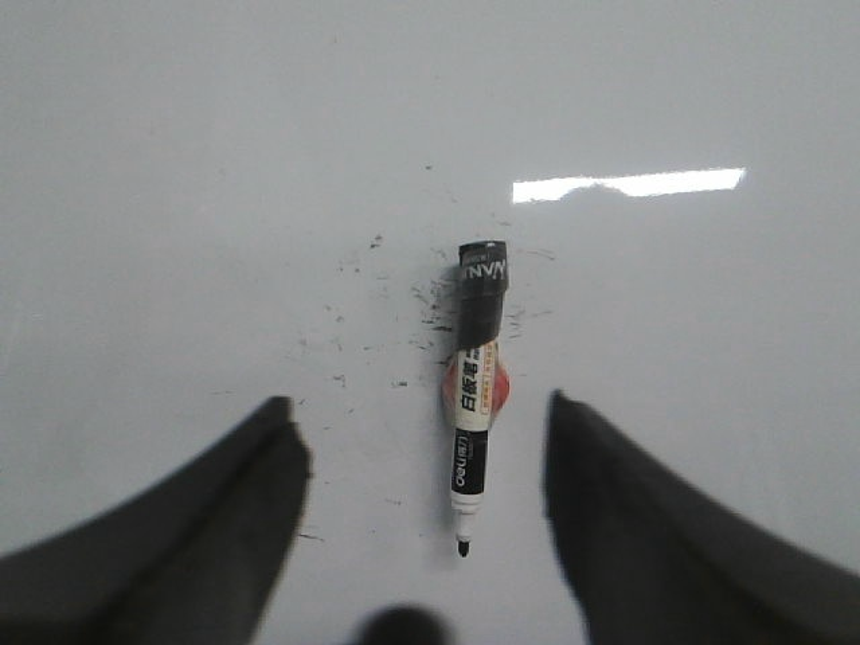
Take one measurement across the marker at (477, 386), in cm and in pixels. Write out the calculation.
True size ≈ 11.9 cm
Edges: (477, 242), (477, 512)
Size in the image = 512 - 242 = 270 px
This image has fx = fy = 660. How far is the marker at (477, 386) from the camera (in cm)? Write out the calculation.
Distance from the camera = focal length · true size / size in the image = 660 · 11.9 / 270 = 29.1 cm
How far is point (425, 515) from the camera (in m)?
0.320
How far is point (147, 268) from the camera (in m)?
0.311
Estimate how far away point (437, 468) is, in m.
0.316
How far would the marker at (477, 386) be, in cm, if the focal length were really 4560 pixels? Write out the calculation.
Distance from the camera = focal length · true size / size in the image = 4560 · 11.9 / 270 = 201.0 cm
